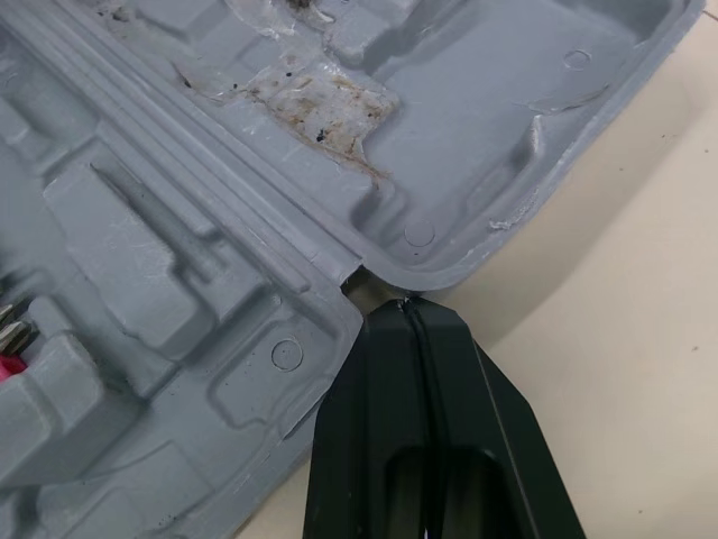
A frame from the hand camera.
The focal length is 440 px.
* **pixel (517,295) z-depth (m):** 0.116
* **direct distance pixel (297,173)–pixel (139,152) (m):** 0.046
* **pixel (130,411) camera distance (m):** 0.105
* **range to pixel (205,128) (m):** 0.116
